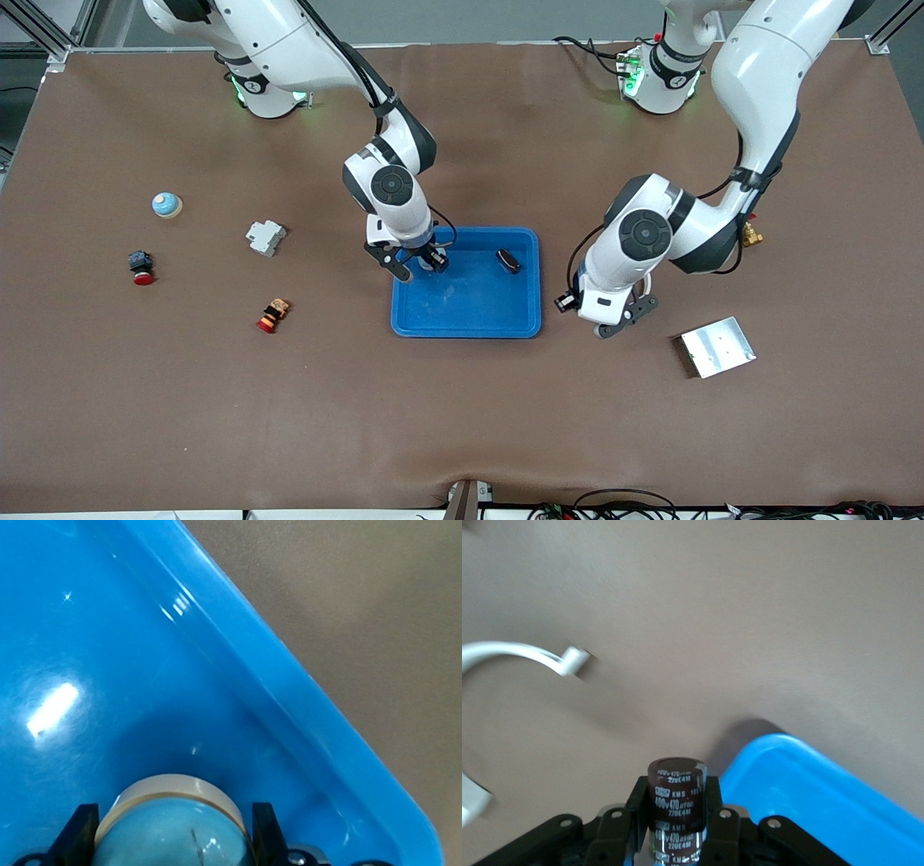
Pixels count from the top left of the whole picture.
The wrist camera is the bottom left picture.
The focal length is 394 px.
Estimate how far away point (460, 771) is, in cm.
16.4
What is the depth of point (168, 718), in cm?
16.2
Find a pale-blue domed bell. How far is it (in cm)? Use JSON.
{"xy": [175, 851], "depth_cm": 12.4}
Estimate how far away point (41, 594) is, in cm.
15.8
